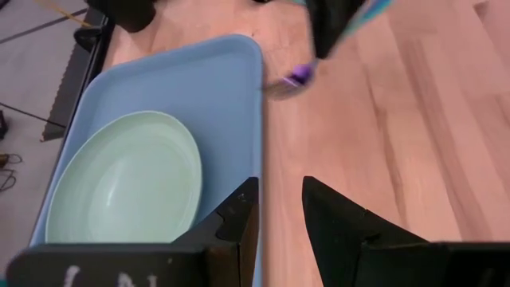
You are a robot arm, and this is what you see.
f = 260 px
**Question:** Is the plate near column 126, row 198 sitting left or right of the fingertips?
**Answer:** left

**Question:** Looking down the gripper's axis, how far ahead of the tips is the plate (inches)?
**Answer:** Approximately 9.2 in.

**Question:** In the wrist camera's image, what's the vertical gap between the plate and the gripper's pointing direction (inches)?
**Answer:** Offset is 5.8 in down.

